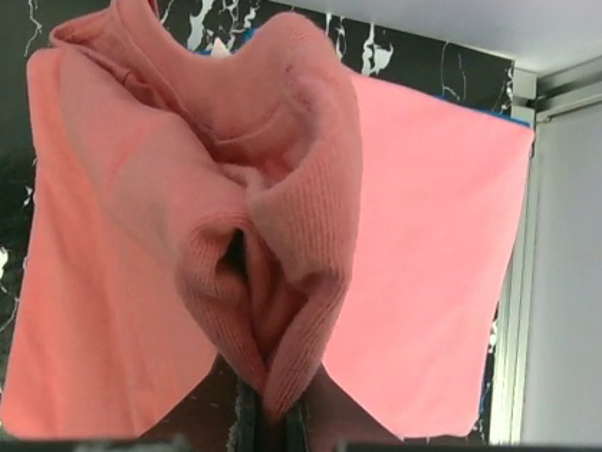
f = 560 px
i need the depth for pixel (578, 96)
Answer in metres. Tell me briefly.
Pixel (578, 96) lies at roughly 0.456 m from the camera.
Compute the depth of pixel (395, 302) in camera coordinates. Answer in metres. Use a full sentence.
Relative to the camera, pixel (395, 302) sits at a depth of 0.360 m.
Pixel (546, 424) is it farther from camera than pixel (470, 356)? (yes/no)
Yes
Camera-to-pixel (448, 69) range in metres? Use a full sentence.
The distance between the camera and pixel (448, 69) comes out to 0.428 m.
